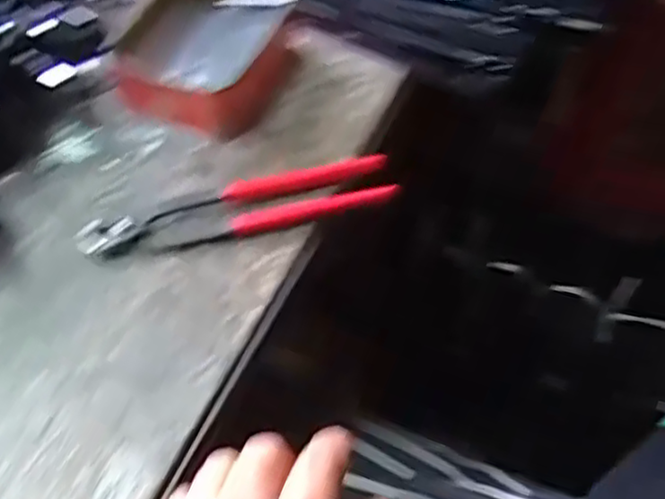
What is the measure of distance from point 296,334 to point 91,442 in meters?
0.720

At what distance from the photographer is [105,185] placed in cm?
46.4

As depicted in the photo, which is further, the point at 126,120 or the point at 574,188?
the point at 574,188

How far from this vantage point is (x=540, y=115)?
27.18 inches

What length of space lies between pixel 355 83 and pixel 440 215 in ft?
1.958

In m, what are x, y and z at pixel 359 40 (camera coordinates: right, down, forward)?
(0.018, -0.157, 0.545)

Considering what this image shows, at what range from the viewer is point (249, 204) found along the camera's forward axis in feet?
1.501

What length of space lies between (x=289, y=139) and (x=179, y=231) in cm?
11.2

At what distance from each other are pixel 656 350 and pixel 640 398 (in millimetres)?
93

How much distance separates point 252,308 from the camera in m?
0.424

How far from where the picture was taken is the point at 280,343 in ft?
3.568

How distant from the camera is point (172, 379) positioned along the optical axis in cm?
39.0

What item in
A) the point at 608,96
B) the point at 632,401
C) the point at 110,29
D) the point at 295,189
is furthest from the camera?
the point at 632,401

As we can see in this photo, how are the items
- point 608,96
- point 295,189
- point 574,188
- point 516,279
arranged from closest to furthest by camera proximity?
1. point 295,189
2. point 608,96
3. point 574,188
4. point 516,279

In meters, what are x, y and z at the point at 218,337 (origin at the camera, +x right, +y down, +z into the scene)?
(-0.068, 0.052, 0.413)

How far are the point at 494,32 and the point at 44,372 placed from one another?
0.382 metres

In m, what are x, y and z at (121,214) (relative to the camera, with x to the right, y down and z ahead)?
(-0.138, -0.023, 0.447)

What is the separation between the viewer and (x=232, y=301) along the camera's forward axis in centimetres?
42.7

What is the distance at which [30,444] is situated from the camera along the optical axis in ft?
1.188

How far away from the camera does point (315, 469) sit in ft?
0.801

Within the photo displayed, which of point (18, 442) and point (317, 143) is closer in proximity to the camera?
point (18, 442)

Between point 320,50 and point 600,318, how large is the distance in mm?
726

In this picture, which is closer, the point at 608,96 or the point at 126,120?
the point at 126,120
